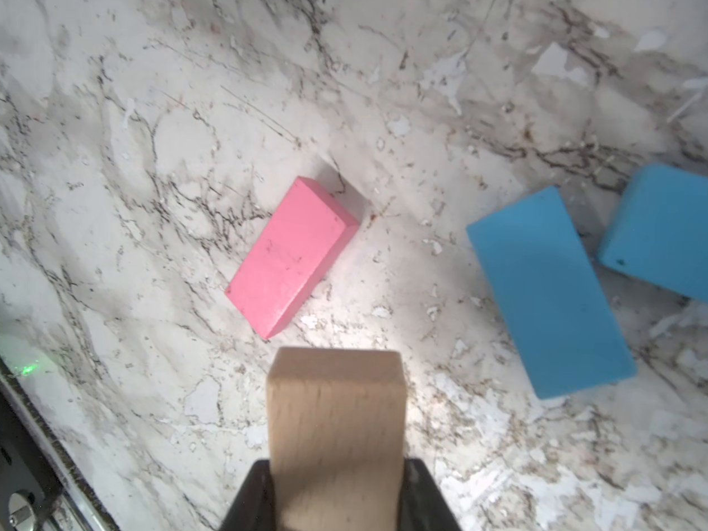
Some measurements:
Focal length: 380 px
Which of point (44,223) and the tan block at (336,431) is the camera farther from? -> Point (44,223)
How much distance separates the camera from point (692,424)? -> 12.5 cm
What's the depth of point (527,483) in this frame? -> 14.3 cm
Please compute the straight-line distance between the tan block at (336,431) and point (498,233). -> 8.0 cm
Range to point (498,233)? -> 12.5 cm
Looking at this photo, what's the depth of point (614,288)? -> 12.9 cm
